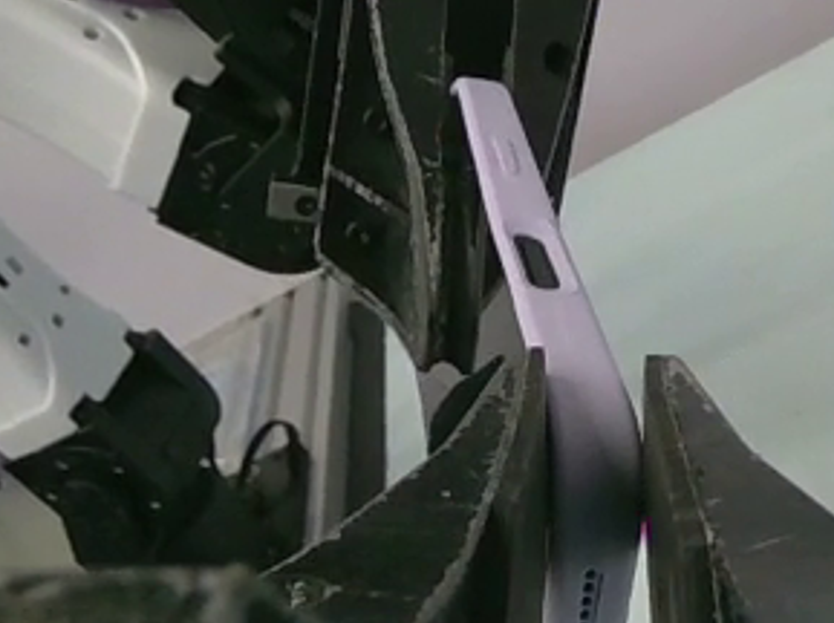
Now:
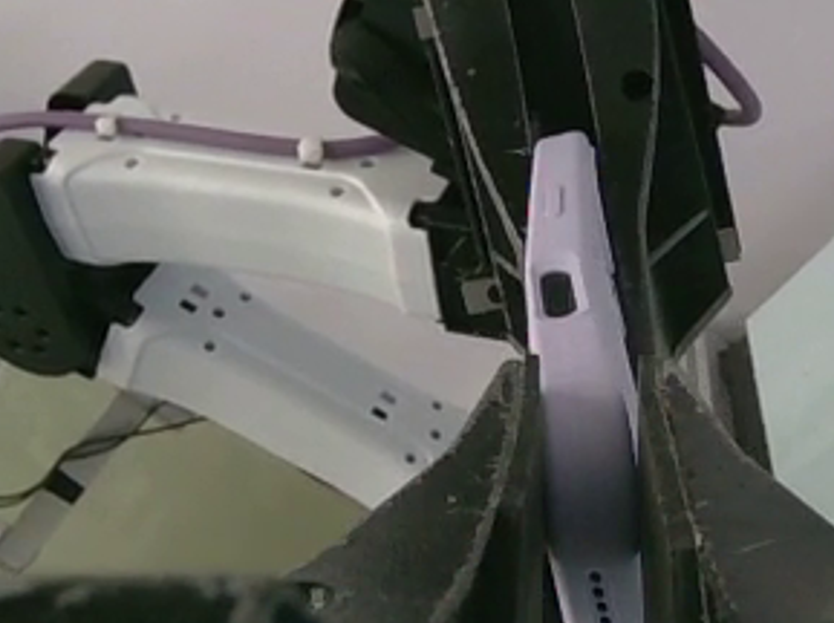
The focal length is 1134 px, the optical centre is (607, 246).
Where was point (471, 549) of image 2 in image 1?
on the gripper
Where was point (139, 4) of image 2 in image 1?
out of view
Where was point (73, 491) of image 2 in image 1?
out of view
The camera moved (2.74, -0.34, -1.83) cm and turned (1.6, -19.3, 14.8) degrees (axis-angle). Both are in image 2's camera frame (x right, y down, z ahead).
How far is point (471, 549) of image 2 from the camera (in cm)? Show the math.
Match in image 1: it moves with the camera, so can't triangulate
Estimated depth: about 8.4 cm
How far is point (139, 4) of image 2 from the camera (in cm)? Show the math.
Match in image 1: out of view, so can't triangulate
Estimated depth: about 79.3 cm
